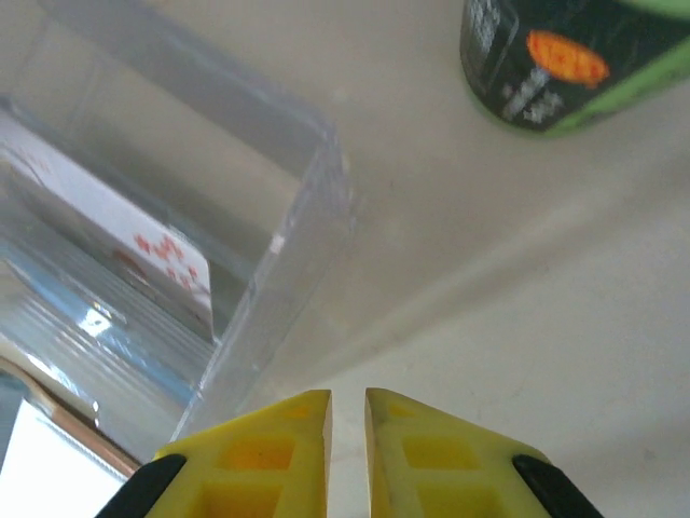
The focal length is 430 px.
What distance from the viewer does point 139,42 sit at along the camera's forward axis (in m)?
0.143

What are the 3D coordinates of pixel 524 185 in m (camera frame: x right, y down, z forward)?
(0.053, -0.022, 0.123)

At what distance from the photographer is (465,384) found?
13.5 centimetres

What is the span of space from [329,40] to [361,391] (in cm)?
11.3

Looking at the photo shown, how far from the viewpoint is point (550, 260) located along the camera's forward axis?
124 millimetres

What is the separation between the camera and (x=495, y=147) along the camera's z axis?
0.123 metres

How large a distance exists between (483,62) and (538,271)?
0.210ft

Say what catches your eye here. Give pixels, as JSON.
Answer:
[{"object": "box wall", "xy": [270, 291]}]

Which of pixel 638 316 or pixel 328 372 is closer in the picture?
pixel 638 316

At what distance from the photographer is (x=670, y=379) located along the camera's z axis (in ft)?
0.397

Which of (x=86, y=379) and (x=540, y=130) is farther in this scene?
(x=86, y=379)

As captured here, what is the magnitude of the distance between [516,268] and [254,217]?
8.5cm

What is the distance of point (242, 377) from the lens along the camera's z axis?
14.8cm

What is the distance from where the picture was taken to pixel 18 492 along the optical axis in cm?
16.9

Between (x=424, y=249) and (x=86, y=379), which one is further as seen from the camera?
(x=86, y=379)

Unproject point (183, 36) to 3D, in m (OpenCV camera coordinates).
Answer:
(-0.053, -0.074, 0.139)

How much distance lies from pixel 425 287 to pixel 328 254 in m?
0.033

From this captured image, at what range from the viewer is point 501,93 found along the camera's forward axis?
95 millimetres
